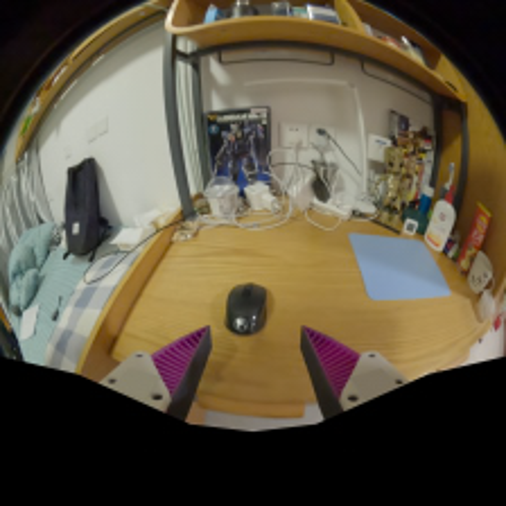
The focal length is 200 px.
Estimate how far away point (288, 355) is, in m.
0.249
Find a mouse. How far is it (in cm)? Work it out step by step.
Pixel: (247, 308)
Opposite edges: (227, 308), (265, 308)
Size in pixels = 265 - 227 = 38 px
Physical size: about 5.7 cm
Distance = focal length * physical size / size in pixels = 200 * 5.7 / 38 = 30.0 cm
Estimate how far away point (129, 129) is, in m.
0.572
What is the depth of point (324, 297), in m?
0.323
